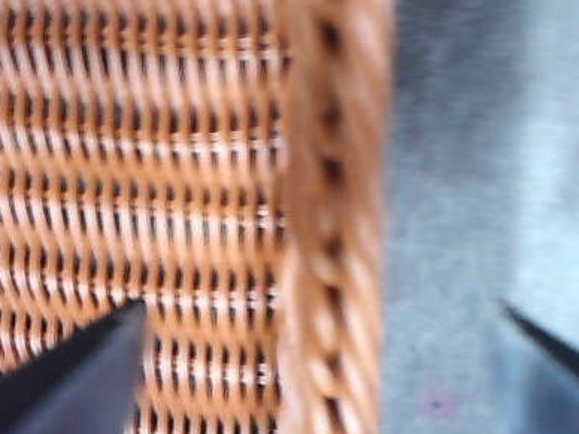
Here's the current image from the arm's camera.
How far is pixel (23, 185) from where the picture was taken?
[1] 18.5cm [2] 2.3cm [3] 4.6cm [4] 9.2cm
1

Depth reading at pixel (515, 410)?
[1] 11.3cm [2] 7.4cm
1

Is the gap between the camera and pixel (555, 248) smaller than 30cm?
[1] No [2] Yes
2

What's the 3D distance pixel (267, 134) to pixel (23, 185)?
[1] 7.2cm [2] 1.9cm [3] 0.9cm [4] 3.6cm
1

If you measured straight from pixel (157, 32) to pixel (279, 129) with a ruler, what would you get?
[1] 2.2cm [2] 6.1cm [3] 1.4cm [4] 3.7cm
4

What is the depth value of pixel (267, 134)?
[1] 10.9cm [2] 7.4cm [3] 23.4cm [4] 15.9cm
4

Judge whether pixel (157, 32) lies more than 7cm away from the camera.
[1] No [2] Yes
2

